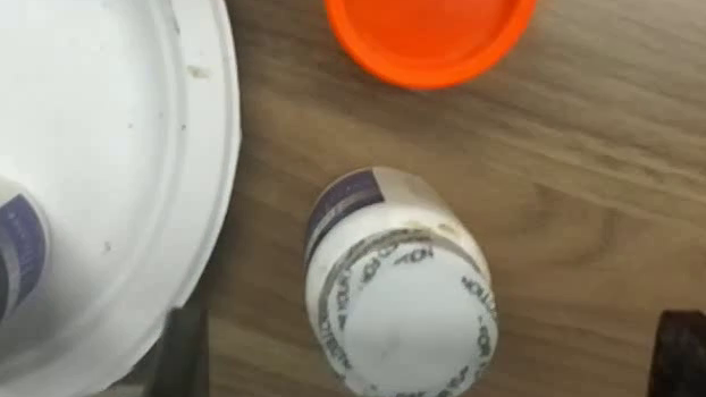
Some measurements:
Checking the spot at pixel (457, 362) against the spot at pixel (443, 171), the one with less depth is the spot at pixel (457, 362).
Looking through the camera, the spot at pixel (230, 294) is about 27.1 centimetres away.
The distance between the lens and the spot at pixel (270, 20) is 25.4 centimetres.
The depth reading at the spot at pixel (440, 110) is 26.3 centimetres.
